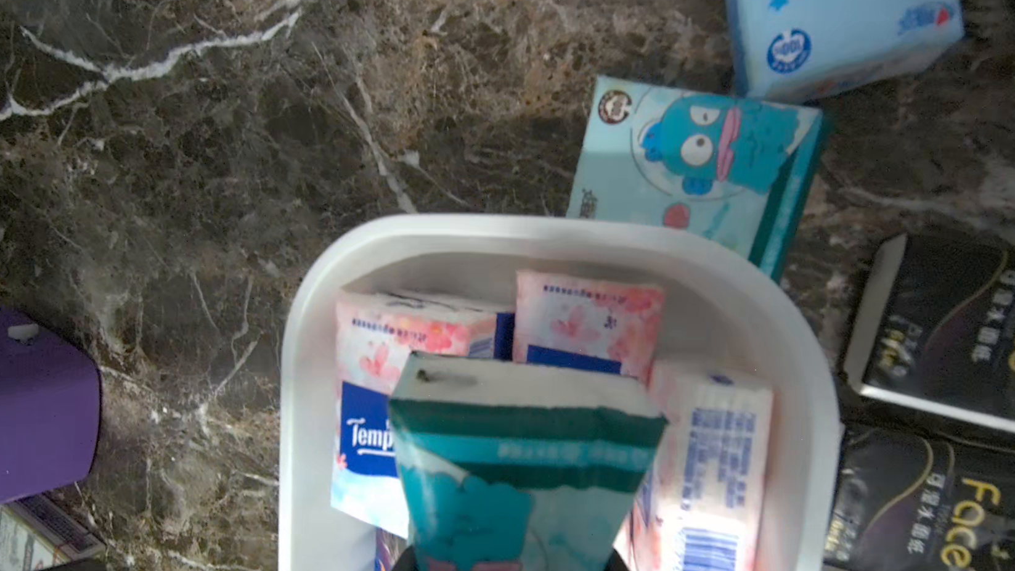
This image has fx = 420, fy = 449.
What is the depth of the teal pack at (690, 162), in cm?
12.8
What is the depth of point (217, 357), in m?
0.243
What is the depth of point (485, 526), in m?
0.067
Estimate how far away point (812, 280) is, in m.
0.151
